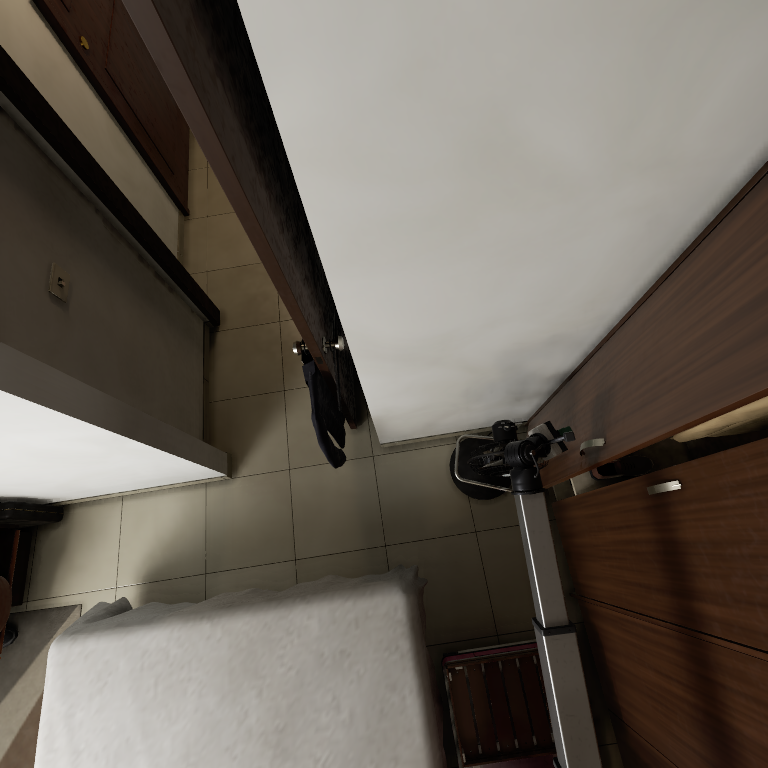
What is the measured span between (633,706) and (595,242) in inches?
66.94

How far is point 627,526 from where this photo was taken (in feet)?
4.65

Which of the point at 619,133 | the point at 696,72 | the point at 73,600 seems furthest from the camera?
the point at 73,600

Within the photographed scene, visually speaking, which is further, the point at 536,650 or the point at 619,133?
the point at 536,650

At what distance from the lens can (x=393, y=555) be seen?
7.116 feet

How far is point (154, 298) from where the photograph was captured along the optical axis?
2098 millimetres

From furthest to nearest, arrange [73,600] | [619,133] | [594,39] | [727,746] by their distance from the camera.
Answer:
1. [73,600]
2. [727,746]
3. [619,133]
4. [594,39]

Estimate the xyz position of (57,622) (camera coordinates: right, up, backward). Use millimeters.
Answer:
(-1634, -1194, -2150)

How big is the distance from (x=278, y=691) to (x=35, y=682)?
4.737 ft

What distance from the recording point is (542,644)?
1084 mm

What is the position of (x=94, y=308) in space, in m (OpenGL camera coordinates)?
(-1.104, 0.288, -1.638)

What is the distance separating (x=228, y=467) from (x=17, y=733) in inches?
58.59

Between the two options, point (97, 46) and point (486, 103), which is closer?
point (486, 103)

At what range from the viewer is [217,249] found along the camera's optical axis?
2914 millimetres

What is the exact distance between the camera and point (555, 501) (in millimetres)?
2149

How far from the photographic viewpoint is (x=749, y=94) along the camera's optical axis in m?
0.61

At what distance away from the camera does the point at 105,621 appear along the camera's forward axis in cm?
174.3

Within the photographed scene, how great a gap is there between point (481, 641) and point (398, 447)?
3.280 ft

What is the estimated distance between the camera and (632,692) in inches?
61.81

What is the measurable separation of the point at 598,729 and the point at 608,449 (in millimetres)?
1566

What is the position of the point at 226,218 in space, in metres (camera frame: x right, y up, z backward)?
(-1.101, 1.157, -3.004)

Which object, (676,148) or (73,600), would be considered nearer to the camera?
(676,148)

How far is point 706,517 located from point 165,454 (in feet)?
5.97
